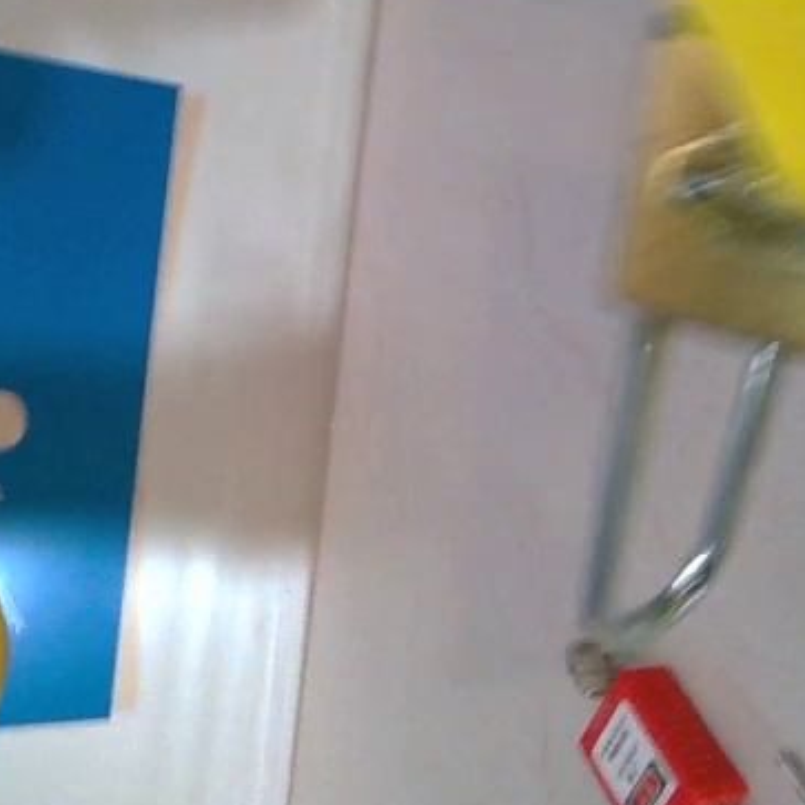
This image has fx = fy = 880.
Operator: What is the two-direction offset between the gripper axis and the brass padlock @ (719, 253) in cm? Roughly is fine.
Robot: About 3 cm right and 4 cm up.
Operator: What is the two-direction offset between the gripper axis and the red lock @ (659, 763) in cm? Roughly is fine.
Robot: About 7 cm right and 17 cm down.
Operator: How much approach distance remains between the fingertips and the red lock @ (659, 763) in cm? Roughly is fine.
Robot: Roughly 11 cm.
Operator: What distance is the brass padlock @ (719, 253) from the camera at in cm? Roughly is fine.
Robot: Around 7 cm.
